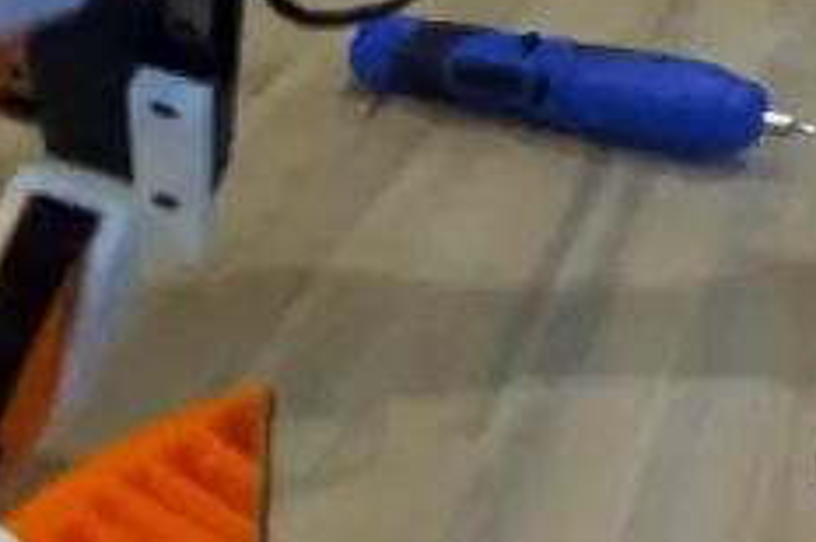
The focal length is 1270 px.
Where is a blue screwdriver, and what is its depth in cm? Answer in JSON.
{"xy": [667, 106], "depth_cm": 60.6}
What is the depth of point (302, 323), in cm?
49.9
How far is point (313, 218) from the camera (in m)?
0.564
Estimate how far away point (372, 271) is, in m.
0.532
